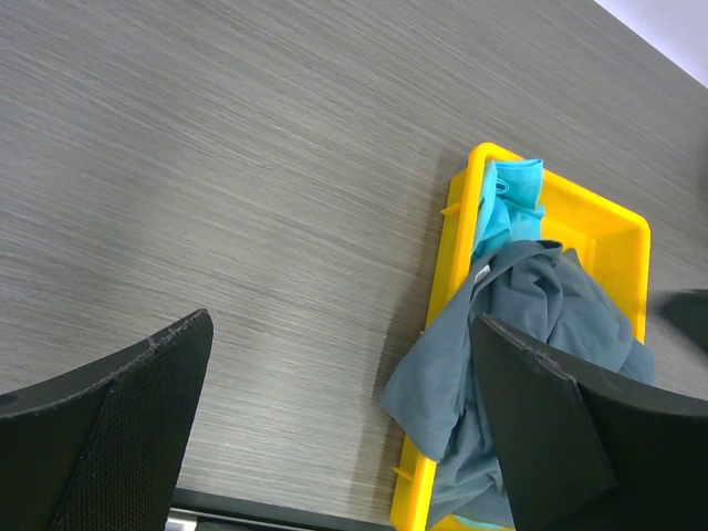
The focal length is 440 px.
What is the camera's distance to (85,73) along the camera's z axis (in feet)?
1.11

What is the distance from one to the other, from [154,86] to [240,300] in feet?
0.63

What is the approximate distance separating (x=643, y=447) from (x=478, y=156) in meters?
0.37

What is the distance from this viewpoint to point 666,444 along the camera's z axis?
61 millimetres

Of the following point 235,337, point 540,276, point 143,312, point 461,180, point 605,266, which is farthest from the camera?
point 605,266

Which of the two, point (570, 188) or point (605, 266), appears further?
point (605, 266)

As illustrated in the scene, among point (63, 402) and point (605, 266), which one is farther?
point (605, 266)

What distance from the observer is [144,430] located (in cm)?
9.8

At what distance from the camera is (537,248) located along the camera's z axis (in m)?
0.39

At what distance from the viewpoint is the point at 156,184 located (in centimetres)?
34.7

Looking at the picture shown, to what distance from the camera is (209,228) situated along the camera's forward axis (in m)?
0.36

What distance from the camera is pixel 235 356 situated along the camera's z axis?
352 mm

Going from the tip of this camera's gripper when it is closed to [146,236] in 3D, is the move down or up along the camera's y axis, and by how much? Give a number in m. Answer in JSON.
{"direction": "up", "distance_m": 0.043}

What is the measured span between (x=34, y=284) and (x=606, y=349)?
0.47 m

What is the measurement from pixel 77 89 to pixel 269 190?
16.5cm

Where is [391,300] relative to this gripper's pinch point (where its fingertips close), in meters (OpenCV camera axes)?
(0.038, 0.013, 0.264)

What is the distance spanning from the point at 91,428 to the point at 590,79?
0.68 meters

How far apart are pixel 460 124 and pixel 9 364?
456mm

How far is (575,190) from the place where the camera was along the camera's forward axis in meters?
0.46

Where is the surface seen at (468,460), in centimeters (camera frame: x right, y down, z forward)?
(9.6, 16.3, 36.4)

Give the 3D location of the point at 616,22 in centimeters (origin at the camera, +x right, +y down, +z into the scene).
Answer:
(37.5, -35.2, 61.6)

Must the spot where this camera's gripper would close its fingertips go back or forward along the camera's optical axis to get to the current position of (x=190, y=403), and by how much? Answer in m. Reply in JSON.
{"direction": "back", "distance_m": 0.022}

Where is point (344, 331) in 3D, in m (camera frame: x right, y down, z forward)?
(-0.009, 0.057, 0.391)

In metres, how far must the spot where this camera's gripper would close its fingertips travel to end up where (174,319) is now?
0.23

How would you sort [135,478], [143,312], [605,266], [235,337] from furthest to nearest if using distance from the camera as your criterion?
1. [605,266]
2. [235,337]
3. [143,312]
4. [135,478]

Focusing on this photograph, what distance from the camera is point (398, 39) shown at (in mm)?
460

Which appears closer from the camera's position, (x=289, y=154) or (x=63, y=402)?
(x=63, y=402)
